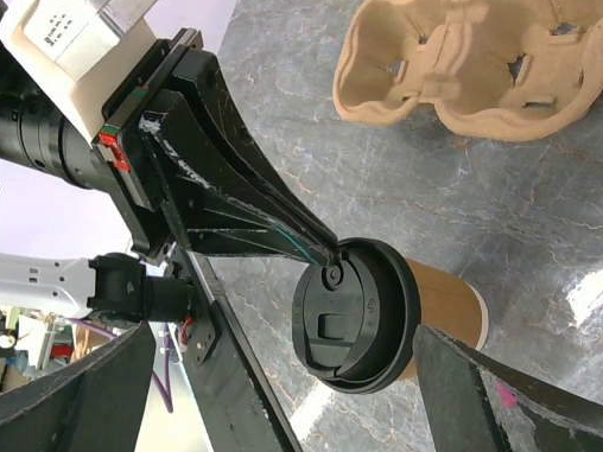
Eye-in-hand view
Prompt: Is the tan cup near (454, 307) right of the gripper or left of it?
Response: right

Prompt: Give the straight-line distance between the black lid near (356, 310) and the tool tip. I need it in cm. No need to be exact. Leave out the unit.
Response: 10

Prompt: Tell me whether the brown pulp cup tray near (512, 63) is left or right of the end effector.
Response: right

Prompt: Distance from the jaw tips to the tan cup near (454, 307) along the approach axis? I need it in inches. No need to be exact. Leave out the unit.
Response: 3

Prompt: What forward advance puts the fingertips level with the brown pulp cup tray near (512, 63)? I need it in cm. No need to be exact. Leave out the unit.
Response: 22

